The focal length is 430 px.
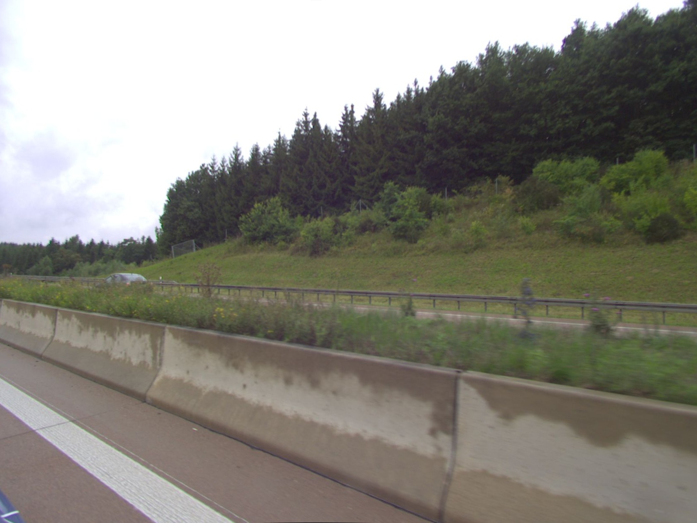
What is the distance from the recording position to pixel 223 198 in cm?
6349

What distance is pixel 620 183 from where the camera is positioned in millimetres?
33492

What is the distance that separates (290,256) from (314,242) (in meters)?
3.60

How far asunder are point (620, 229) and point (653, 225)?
62.9 inches

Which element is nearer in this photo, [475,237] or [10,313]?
[10,313]

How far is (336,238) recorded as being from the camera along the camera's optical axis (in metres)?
42.0

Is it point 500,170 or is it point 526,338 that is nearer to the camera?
point 526,338

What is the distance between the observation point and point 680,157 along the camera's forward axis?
130 feet

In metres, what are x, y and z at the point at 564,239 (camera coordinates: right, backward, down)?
(14.17, -29.65, -1.43)

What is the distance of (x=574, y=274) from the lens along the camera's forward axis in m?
25.6

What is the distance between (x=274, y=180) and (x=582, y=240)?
134ft

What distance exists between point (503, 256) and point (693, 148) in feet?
74.3

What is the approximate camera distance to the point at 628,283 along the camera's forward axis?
75.9ft

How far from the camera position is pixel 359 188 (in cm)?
5219

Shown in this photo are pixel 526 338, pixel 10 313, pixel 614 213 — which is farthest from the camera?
pixel 614 213

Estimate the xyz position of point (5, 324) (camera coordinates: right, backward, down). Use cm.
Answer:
(-723, -870, 130)

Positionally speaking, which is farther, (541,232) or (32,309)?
(541,232)

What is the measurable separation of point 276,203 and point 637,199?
4132cm

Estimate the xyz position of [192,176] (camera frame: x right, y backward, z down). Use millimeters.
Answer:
(-25801, -70149, -13615)

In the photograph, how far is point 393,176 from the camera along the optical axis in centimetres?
5203

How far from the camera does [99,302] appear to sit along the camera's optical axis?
6689 millimetres

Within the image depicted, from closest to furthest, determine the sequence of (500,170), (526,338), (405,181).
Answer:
(526,338), (500,170), (405,181)

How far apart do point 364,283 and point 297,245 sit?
481 inches
